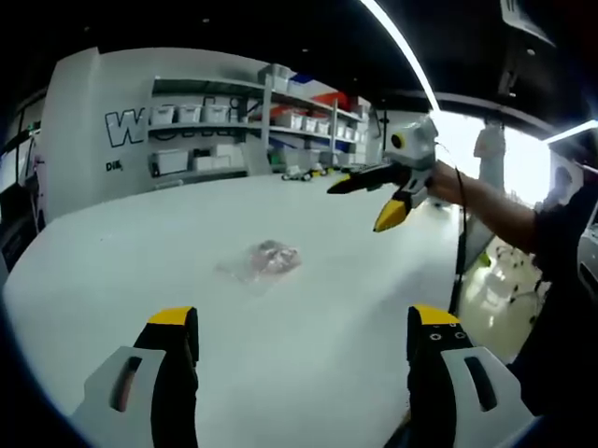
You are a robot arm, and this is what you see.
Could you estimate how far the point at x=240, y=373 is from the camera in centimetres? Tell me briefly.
Close to 13.5 cm.
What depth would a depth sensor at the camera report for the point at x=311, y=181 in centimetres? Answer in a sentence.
I'd estimate 117.8 cm.
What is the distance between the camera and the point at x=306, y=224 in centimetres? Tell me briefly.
Somewhere near 49.6 cm.
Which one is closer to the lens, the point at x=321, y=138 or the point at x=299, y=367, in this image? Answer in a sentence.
The point at x=299, y=367 is closest.
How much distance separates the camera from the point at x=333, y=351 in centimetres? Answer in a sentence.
The point at x=333, y=351 sits about 16.7 cm away.
